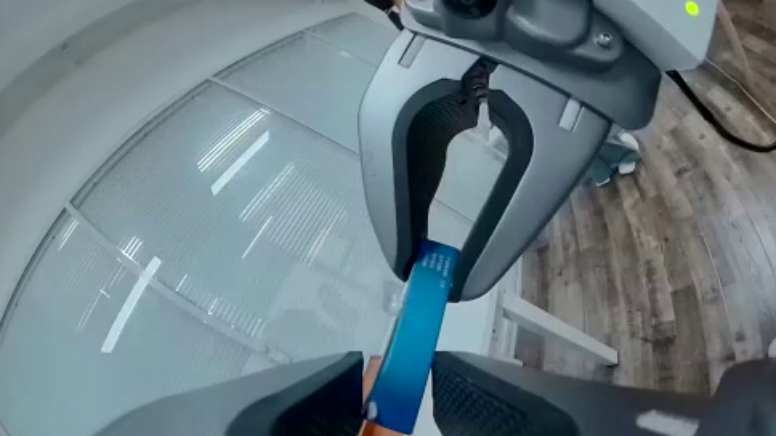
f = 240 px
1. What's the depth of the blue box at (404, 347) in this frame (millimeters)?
97 mm.
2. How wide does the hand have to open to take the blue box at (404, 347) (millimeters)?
19 mm.
